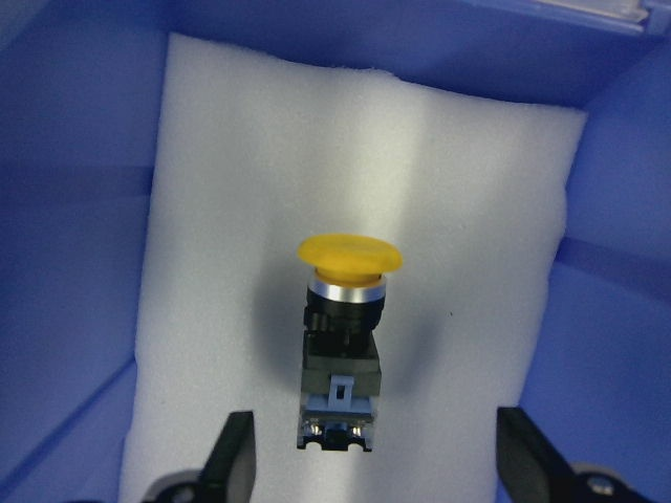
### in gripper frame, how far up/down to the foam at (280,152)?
Shift 93 mm up.

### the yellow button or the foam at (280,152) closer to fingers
Looks like the yellow button.

